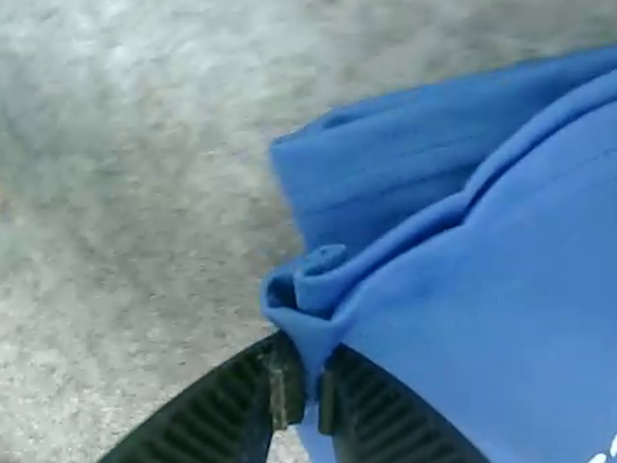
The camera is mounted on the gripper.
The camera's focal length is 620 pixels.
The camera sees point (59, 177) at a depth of 0.174 meters.
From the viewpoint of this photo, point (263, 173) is 0.168 meters away.
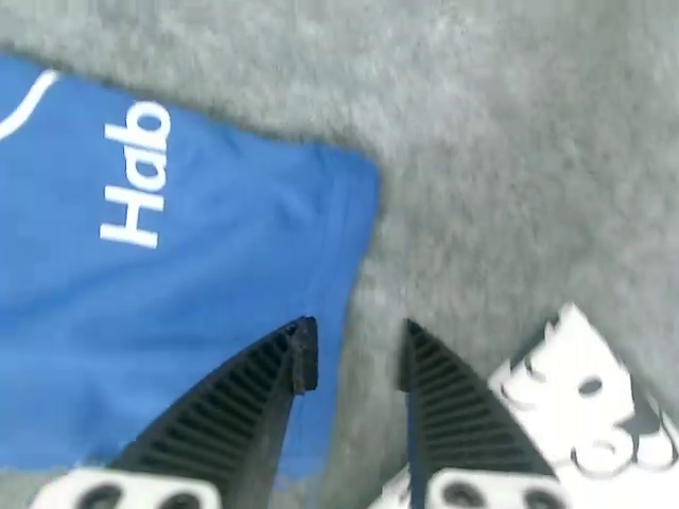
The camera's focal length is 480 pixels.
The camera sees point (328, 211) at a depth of 0.167 meters.
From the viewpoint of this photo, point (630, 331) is 0.215 meters away.
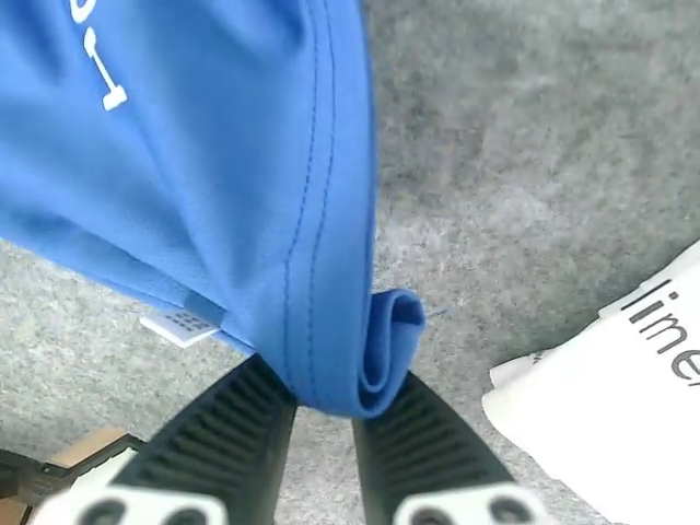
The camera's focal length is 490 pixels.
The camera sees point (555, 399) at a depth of 0.192 meters.
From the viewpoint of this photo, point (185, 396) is 0.236 meters away.
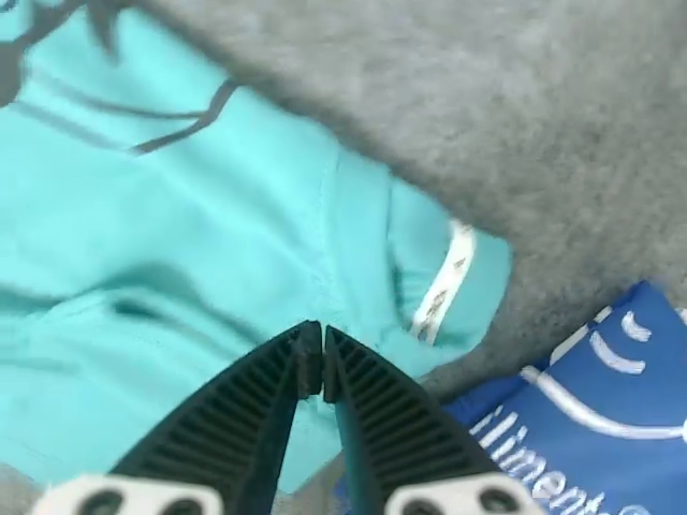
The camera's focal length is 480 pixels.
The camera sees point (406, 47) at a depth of 0.165 meters.
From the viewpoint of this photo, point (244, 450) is 0.087 meters away.
